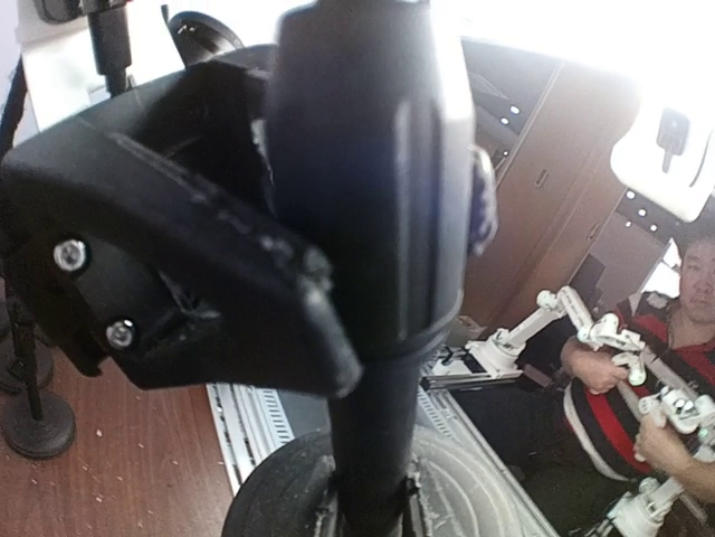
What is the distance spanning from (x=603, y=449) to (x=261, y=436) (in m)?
0.813

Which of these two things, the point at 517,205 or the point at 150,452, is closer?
the point at 150,452

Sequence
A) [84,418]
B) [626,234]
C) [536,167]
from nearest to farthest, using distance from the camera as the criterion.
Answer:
[84,418] < [536,167] < [626,234]

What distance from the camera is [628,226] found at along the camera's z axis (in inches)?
108.67

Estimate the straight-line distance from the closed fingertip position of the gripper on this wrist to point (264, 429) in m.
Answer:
0.542

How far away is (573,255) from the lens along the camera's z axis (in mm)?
2527

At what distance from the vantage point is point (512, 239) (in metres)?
2.760

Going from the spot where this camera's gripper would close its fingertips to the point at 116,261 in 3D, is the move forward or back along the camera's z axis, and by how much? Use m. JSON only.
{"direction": "back", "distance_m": 0.026}

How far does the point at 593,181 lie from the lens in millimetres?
2211

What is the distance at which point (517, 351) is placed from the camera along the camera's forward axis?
40.70 inches

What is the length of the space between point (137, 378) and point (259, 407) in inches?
22.84

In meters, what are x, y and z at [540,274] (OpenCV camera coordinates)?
(1.308, -0.042, 2.655)

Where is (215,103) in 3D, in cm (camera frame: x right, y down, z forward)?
(-4.0, -4.7, 8.7)

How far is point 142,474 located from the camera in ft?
1.294

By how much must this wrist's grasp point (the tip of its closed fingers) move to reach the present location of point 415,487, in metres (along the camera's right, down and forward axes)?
(0.009, -0.007, -0.018)

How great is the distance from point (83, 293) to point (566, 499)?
3.209 feet

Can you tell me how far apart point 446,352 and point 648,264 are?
2822 mm

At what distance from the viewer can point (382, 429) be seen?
0.230ft

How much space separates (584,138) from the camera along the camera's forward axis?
2.173 metres

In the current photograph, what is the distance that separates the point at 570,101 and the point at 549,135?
0.314 meters

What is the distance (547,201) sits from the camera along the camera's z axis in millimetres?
2500

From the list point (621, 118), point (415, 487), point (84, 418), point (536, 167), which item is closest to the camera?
point (415, 487)

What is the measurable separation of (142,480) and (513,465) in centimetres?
77.1

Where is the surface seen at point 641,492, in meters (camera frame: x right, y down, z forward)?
(0.699, 0.541, 0.678)

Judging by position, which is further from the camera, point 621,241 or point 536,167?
point 621,241

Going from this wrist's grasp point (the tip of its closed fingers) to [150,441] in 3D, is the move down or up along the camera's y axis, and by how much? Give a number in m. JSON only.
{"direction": "down", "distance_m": 0.177}

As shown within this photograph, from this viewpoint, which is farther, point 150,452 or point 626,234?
point 626,234
